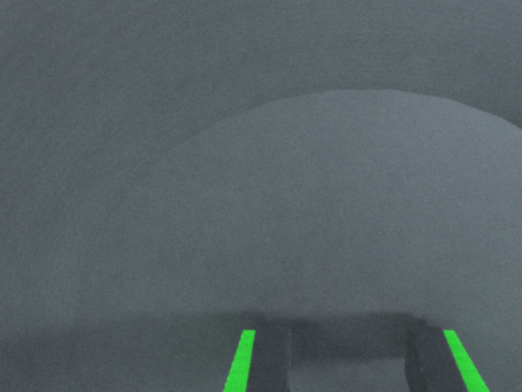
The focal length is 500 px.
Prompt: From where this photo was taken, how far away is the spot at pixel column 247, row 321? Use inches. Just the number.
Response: 4.7

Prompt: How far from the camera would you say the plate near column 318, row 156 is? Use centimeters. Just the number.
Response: 10.2

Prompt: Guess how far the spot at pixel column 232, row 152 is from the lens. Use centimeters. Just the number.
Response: 10.4

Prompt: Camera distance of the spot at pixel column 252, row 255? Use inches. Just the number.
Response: 4.5

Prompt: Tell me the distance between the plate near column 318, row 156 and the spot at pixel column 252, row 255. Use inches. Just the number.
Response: 1.1

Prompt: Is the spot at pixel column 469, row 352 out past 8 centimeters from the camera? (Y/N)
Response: Y.

